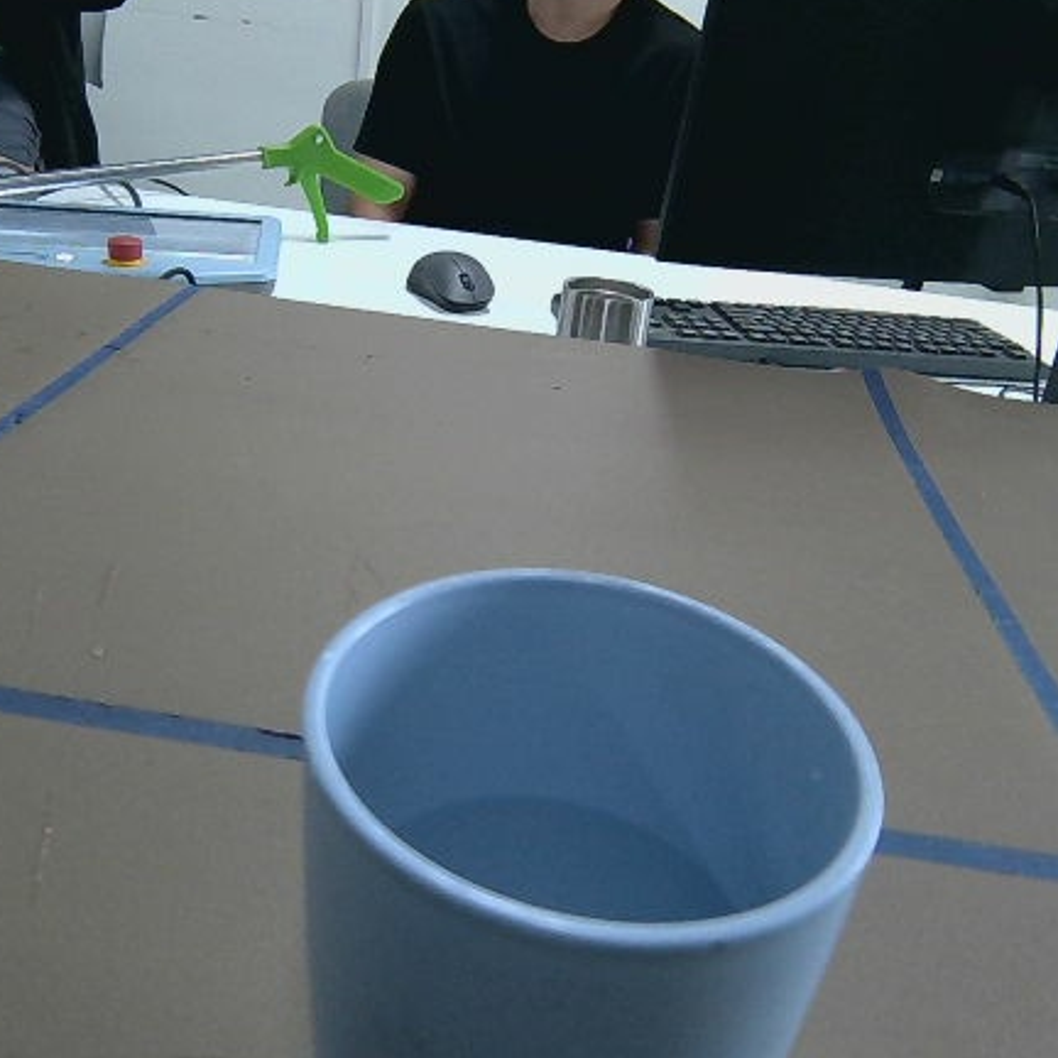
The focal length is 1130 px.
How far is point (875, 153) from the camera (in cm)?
71.4
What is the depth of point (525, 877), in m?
0.21
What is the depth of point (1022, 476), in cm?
54.5
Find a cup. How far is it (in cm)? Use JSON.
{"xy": [596, 804], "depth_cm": 20.2}
